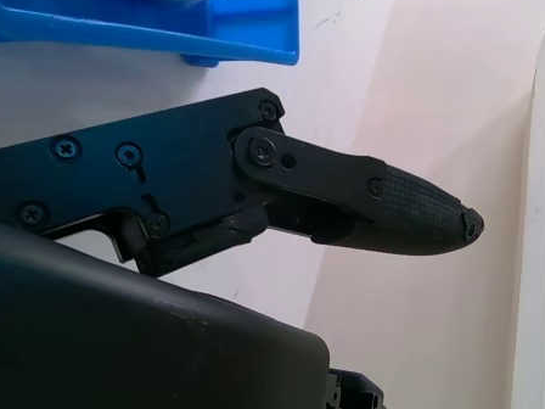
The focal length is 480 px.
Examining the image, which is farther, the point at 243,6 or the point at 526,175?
the point at 526,175

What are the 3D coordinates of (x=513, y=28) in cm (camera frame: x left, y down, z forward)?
(-51.3, -37.4, 99.3)

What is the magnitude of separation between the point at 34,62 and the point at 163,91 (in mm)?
97

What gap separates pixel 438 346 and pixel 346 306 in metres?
0.184

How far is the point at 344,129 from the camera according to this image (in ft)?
2.186

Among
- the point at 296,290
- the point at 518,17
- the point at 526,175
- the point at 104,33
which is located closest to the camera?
the point at 104,33

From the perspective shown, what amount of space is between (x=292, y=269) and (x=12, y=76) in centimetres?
36.2

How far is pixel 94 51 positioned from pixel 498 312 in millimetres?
765

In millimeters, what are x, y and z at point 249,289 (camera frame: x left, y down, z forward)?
(21, 81, 457)

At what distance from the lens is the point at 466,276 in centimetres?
84.5

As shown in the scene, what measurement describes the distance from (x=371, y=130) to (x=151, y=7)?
2.601ft

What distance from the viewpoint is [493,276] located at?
0.827 m

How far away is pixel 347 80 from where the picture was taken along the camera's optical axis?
659 mm

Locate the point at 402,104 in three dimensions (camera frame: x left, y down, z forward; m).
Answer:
(-0.283, -0.219, 1.036)

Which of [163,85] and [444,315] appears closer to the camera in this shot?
[163,85]

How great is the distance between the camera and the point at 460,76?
3.306ft

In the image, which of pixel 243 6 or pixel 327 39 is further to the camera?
pixel 327 39

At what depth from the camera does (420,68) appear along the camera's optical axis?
1.048 meters

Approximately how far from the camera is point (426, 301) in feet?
2.802

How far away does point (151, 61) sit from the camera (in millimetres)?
318

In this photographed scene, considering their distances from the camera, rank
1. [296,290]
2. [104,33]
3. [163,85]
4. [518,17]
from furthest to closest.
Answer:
[518,17] → [296,290] → [163,85] → [104,33]

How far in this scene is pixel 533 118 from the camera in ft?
2.483

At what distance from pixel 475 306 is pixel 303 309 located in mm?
405
